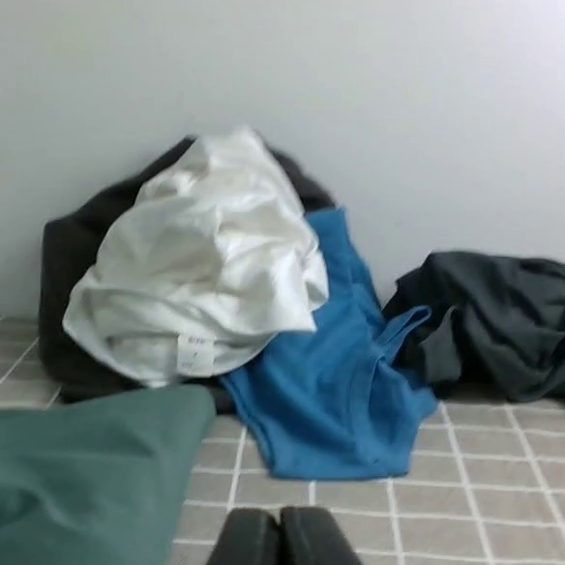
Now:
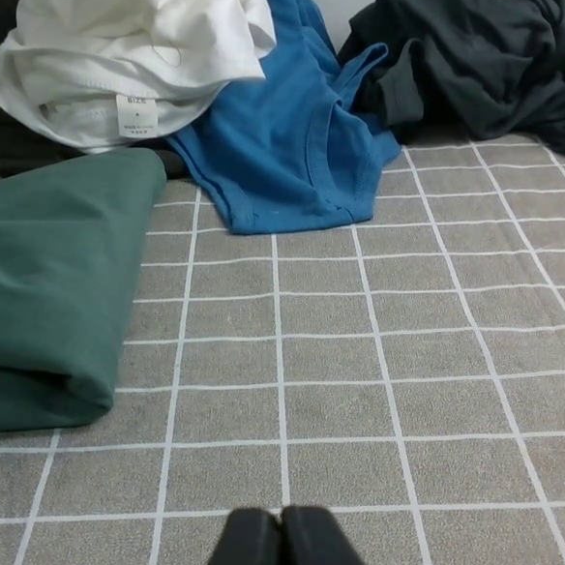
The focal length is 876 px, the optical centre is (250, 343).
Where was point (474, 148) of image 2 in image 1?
[508, 410]
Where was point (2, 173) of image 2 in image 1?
[64, 397]
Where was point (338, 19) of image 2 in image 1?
[385, 278]
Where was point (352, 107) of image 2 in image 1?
[394, 362]
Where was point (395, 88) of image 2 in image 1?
[436, 350]
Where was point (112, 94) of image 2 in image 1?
[175, 334]
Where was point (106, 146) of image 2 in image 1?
[163, 380]
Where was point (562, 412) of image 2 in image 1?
out of view
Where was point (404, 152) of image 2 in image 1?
[441, 407]
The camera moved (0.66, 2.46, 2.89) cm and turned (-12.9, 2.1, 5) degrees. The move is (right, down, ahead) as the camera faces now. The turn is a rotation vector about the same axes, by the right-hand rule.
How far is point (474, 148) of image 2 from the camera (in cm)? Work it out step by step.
Match in image 1: (508, 410)
Lens distortion: small
With the camera's turn undone = (508, 410) rotated by (12.9, -2.1, -5) degrees = (472, 191)
Disparity in y = 191 - 148 = 43 px
Pixels from centre = 191 - 343 = -152 px
Depth = (focal length * move down - pixels from centre * move ahead) / disparity = (876 * 2.46 - (-152) * 2.89) / 43 = (2154.96 - (-439.28)) / 43 = 2594.24 / 43 = 60.3 cm
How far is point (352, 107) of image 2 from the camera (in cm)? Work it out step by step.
Match in image 1: (394, 362)
Lens distortion: small
With the camera's turn undone = (394, 362) rotated by (12.9, -2.1, -5) degrees = (356, 151)
Disparity in y = 151 - 107 = 44 px
Pixels from centre = 151 - 343 = -192 px
Depth = (focal length * move down - pixels from centre * move ahead) / disparity = (876 * 2.46 - (-192) * 2.89) / 44 = (2154.96 - (-554.88)) / 44 = 2709.84 / 44 = 61.6 cm
